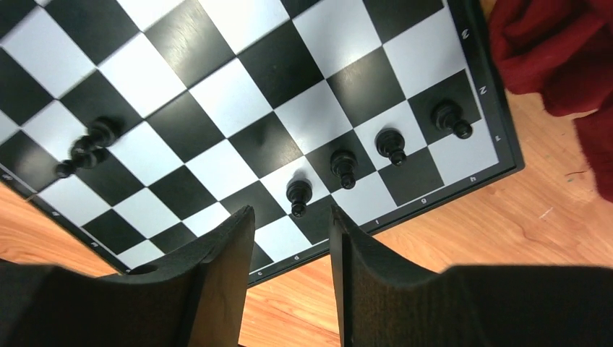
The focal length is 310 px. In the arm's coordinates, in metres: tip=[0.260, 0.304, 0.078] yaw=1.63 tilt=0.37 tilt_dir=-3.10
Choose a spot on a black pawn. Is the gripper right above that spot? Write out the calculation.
Black pawn: at (298, 194)
Going straight down, the gripper lands at: (293, 172)
Offset right in the image ≈ 0.003 m
Offset up in the image ≈ -0.010 m
Image right, in the arm's axes = (cos(yaw), sin(yaw)) = (cos(1.63), sin(1.63)) = (-0.059, 0.998)
Image up, in the arm's axes = (-sin(yaw), cos(yaw)) = (-0.998, -0.059)
Move = offset right * image right + offset up * image up = 0.003 * (-0.059, 0.998) + (-0.010) * (-0.998, -0.059) = (0.010, 0.004) m
New position = tip + move = (0.260, 0.304) + (0.010, 0.004) = (0.270, 0.308) m
Distance to move = sqrt(0.010^2 + 0.004^2) = 0.011 m
Lined up (within 0.02 m)? 0.011 < 0.02, so yes
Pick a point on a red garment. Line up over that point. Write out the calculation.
Red garment: at (550, 34)
Going straight down, the gripper lands at: (293, 172)
Offset right in the image ≈ 0.113 m
Offset up in the image ≈ 0.076 m
Image right, in the arm's axes = (cos(yaw), sin(yaw)) = (cos(1.63), sin(1.63)) = (-0.059, 0.998)
Image up, in the arm's axes = (-sin(yaw), cos(yaw)) = (-0.998, -0.059)
Move = offset right * image right + offset up * image up = 0.113 * (-0.059, 0.998) + 0.076 * (-0.998, -0.059) = (-0.083, 0.108) m
New position = tip + move = (0.260, 0.304) + (-0.083, 0.108) = (0.177, 0.412) m
Distance to move = sqrt((-0.083)^2 + 0.108^2) = 0.136 m
Lined up already (within 0.02 m)? 0.136 >= 0.02, so no
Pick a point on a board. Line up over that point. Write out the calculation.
Board: at (243, 87)
Going straight down, the gripper lands at: (293, 172)
Offset right in the image ≈ -0.024 m
Offset up in the image ≈ 0.051 m
Image right, in the arm's axes = (cos(yaw), sin(yaw)) = (cos(1.63), sin(1.63)) = (-0.059, 0.998)
Image up, in the arm's axes = (-sin(yaw), cos(yaw)) = (-0.998, -0.059)
Move = offset right * image right + offset up * image up = -0.024 * (-0.059, 0.998) + 0.051 * (-0.998, -0.059) = (-0.049, -0.027) m
New position = tip + move = (0.260, 0.304) + (-0.049, -0.027) = (0.211, 0.277) m
Distance to move = sqrt((-0.049)^2 + (-0.027)^2) = 0.056 m
Lined up already (within 0.02 m)? 0.056 >= 0.02, so no
